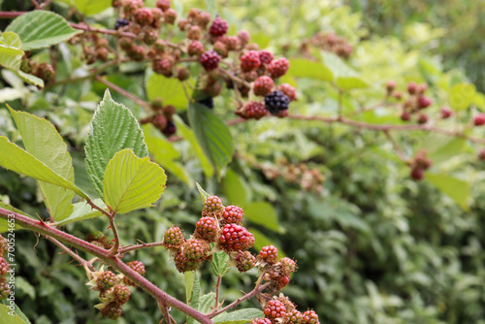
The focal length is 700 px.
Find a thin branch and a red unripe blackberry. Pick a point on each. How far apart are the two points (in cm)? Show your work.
Thin branch: pixel (241, 300), depth ≈ 35.4 cm
Red unripe blackberry: pixel (236, 238), depth ≈ 34.7 cm
Offset in the image plane ≈ 3.2 cm
Depth offset = 35.4 - 34.7 = 0.7 cm
Total distance = √(offset in the image plane² + depth offset²) = √(3.2² + 0.7²) = 3.3 cm
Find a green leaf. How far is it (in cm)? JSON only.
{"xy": [50, 157], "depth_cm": 37.2}
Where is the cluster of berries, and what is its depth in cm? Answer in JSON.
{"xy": [212, 233], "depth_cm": 34.8}
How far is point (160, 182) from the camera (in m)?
0.341
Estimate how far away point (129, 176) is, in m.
0.334
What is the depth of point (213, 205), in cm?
35.7
